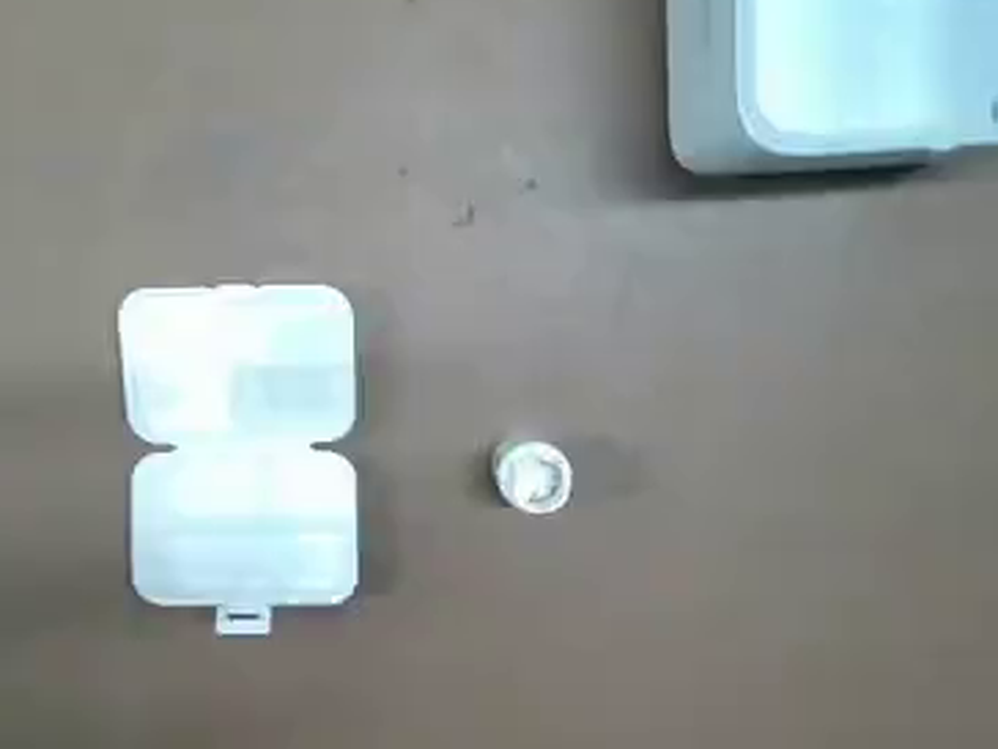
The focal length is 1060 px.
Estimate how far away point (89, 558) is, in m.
0.542
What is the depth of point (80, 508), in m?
0.537
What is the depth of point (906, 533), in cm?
52.8
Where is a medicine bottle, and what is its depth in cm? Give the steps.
Pixel: (533, 478)
Endpoints: (492, 477), (571, 477)
Span in the image = 571 - 492 = 79 px
Real span ≈ 3.6 cm
Distance = focal length * real span / span in the image = 1060 * 3.6 / 79 = 48.3 cm
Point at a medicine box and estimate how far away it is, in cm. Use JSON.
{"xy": [239, 451], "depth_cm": 51.5}
